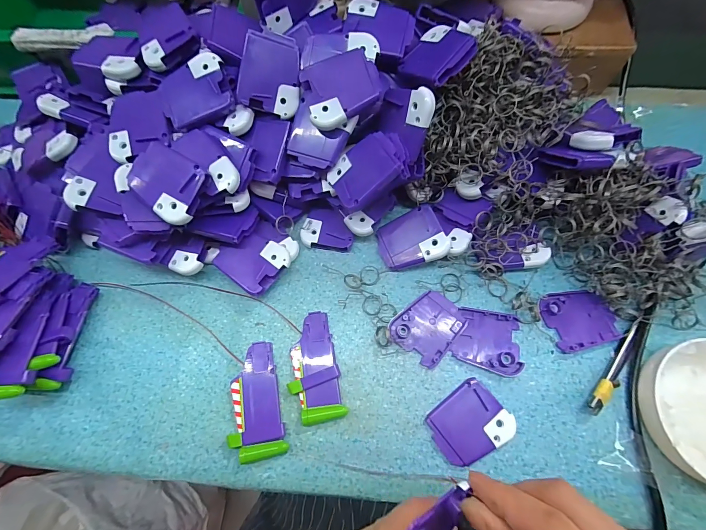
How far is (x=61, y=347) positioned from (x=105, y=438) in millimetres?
85

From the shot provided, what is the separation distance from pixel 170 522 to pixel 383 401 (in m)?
0.567

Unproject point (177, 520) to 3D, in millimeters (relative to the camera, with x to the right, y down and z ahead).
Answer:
(-315, 458, 587)

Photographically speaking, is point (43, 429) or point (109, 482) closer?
point (43, 429)

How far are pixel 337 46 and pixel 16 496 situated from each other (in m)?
0.805

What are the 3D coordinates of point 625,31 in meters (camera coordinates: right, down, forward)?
(0.281, -0.241, 0.338)

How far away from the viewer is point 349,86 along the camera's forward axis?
263 mm

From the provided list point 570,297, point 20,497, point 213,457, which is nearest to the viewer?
point 213,457

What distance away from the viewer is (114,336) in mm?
302

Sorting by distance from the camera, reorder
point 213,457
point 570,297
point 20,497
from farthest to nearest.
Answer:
point 20,497 > point 570,297 > point 213,457

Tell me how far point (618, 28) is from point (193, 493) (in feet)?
3.210

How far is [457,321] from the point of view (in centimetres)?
29.6

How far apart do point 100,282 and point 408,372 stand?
1.003 ft

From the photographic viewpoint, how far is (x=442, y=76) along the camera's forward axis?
26.0 cm

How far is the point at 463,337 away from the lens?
0.293 m

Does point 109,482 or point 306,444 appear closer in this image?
point 306,444

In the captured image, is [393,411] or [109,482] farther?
[109,482]

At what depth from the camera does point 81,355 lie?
29.5 centimetres

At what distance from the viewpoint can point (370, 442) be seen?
268 millimetres

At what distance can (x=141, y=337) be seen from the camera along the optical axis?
301 mm

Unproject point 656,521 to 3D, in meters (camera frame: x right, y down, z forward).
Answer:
(0.224, 0.190, 0.242)

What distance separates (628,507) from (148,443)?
14.90 inches

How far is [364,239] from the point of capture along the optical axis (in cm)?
33.2
